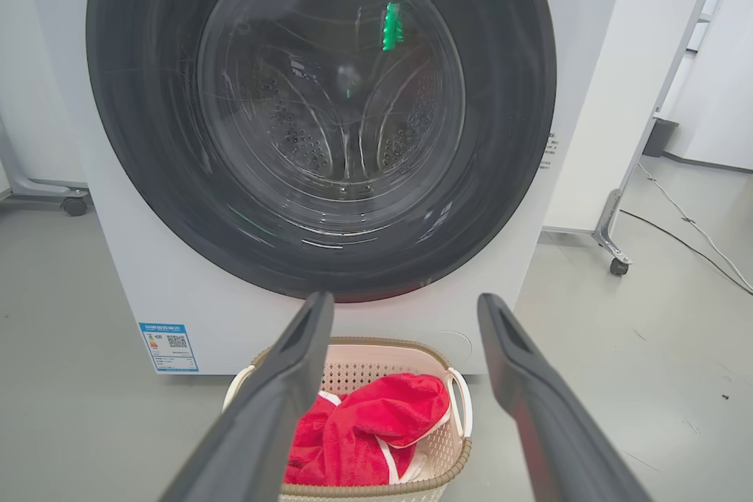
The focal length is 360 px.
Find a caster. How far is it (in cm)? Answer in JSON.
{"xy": [616, 268], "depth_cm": 115.1}
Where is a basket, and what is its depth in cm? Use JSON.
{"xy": [363, 358], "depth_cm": 55.6}
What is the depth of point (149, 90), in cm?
35.3
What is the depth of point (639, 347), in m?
0.859
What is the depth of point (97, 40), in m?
0.317
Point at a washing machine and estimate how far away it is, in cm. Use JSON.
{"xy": [324, 126], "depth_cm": 44.0}
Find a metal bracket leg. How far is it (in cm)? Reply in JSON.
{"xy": [600, 234], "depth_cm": 124.2}
